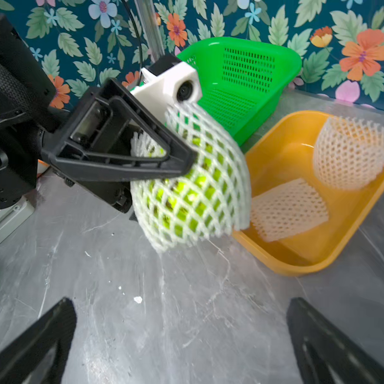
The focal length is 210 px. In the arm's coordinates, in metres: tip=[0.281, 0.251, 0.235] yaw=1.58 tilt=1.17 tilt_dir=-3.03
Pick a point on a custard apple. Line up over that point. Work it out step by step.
Custard apple: pixel (190, 196)
Where the gripper would land: (216, 354)
Gap right in the image ≈ 0.010 m (as if seen from straight overhead; perspective puts the point's pixel left of the landing spot)
Gap up in the image ≈ 0.055 m
Image right, in the arm's axes = (cos(yaw), sin(yaw)) = (cos(1.58), sin(1.58)) = (-0.009, 1.000)
Image up, in the arm's axes = (-sin(yaw), cos(yaw)) = (-1.000, -0.009)
Move = gap right × image right + gap up × image up = 0.010 × (-0.009, 1.000) + 0.055 × (-1.000, -0.009) = (-0.055, 0.010) m
Goal = tip + move = (0.281, 0.251) + (-0.055, 0.010) = (0.226, 0.261) m
Distance to move = √((-0.055)² + 0.010²) = 0.056 m
Lined up before moving (within 0.02 m)? 0.056 ≥ 0.02, so no
